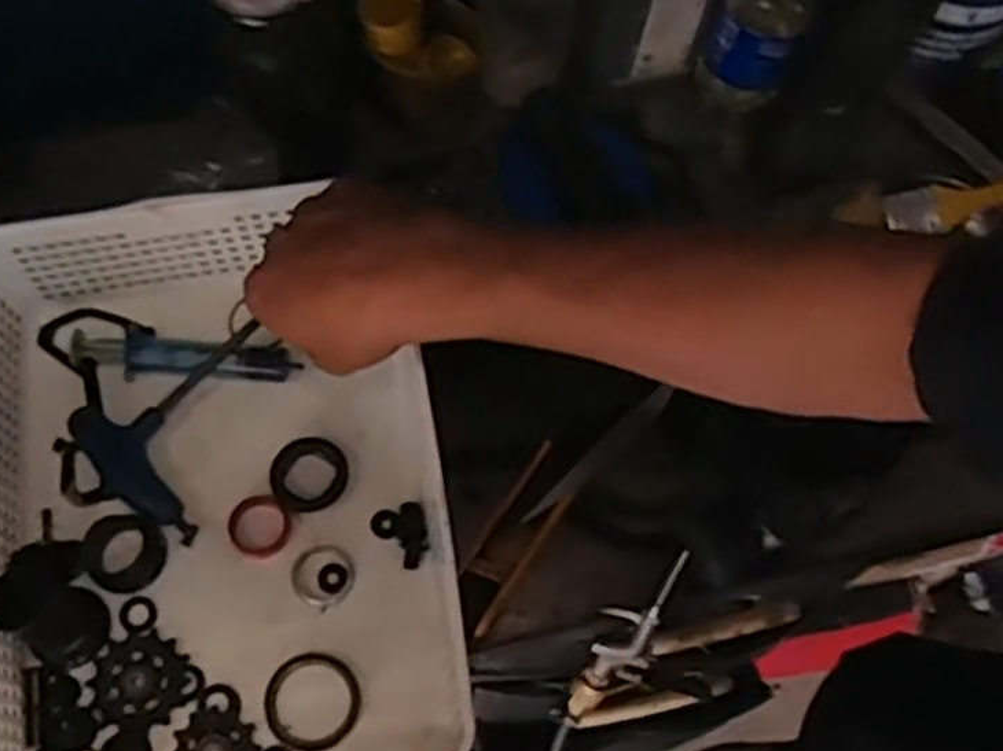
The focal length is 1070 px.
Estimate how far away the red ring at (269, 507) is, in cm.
59.8
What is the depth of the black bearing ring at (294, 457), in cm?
61.6
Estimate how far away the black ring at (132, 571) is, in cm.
59.5
